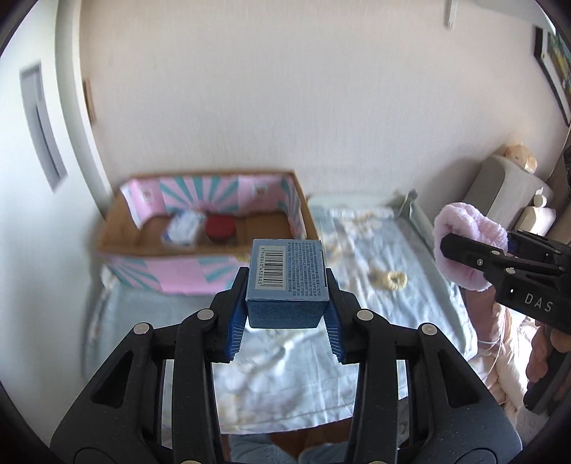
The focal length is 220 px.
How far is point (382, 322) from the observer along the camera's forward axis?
72mm

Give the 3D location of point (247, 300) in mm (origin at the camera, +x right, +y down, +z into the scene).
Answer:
(-16, 30, 93)

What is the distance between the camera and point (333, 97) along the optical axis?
0.951 ft

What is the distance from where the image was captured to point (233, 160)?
33.9 centimetres

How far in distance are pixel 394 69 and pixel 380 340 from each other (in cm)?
39.2

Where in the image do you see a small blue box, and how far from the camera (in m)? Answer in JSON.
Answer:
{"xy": [287, 275], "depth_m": 0.102}

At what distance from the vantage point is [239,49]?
21.3 cm

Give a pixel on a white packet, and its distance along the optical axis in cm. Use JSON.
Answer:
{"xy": [184, 230], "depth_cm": 30.9}

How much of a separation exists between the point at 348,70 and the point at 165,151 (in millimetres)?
314

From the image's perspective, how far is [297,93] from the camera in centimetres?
27.7

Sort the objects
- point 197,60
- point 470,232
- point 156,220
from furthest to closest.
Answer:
point 156,220 → point 197,60 → point 470,232

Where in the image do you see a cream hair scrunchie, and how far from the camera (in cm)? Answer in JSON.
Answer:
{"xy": [391, 280], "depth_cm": 32.5}

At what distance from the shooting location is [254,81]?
25.4cm

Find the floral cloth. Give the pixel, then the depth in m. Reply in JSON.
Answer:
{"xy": [286, 375], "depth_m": 0.220}

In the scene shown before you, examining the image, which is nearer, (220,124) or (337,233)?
(220,124)

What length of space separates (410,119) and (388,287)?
0.31 m

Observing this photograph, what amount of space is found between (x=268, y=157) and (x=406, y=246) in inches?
12.31

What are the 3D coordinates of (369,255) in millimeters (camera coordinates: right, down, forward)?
(149, 40, 364)

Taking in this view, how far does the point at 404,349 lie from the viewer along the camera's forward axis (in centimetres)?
6.4

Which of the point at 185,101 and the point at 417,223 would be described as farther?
the point at 417,223

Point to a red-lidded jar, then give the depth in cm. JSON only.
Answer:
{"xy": [220, 228], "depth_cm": 31.4}

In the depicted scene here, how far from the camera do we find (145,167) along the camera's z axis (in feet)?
0.99
